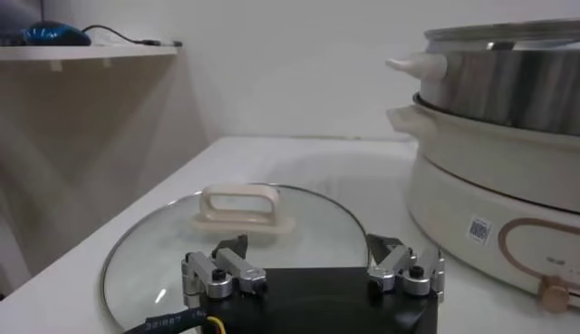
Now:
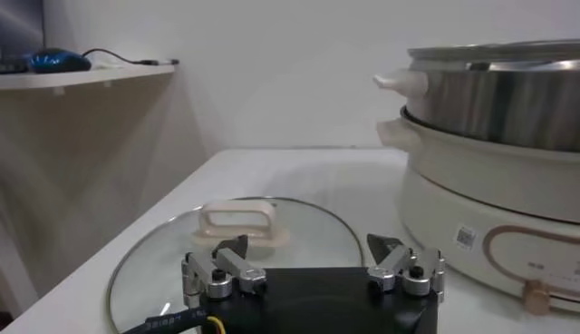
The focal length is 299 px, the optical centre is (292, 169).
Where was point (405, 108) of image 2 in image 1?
[418, 94]
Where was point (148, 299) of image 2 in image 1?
[143, 283]
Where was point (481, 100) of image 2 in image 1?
[506, 82]
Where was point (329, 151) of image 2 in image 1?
[333, 141]
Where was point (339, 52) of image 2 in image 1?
[348, 39]
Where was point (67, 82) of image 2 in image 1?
[65, 56]
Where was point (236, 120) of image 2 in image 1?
[239, 106]
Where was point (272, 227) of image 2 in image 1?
[275, 213]
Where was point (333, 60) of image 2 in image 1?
[341, 47]
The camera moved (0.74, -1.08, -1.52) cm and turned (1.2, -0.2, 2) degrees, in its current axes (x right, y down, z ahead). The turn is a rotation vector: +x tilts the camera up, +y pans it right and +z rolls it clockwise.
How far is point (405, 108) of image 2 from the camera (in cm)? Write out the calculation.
Match in image 1: (418, 94)
Lens distortion: small
Without the rotation = (418, 94) rotated by (-1.2, 0.2, -2) degrees = (416, 96)
Shift in y = 96 - 108 = -12 px
Pixels from centre = 96 - 169 = -73 px
Depth = (focal length * move down - pixels from centre * move ahead) / shift = (299 * (-1.08) - (-73) * (-1.52)) / (-12) = (-322.92 - 110.96) / (-12) = -433.88 / (-12) = 36.2 cm
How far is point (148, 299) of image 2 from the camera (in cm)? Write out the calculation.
Match in image 1: (143, 283)
Lens distortion: small
Without the rotation = (143, 283) rotated by (-1.2, 0.2, -2) degrees = (147, 295)
Shift in y = 295 - 299 = -4 px, too small to triangulate
Estimated depth ~ 29.8 cm
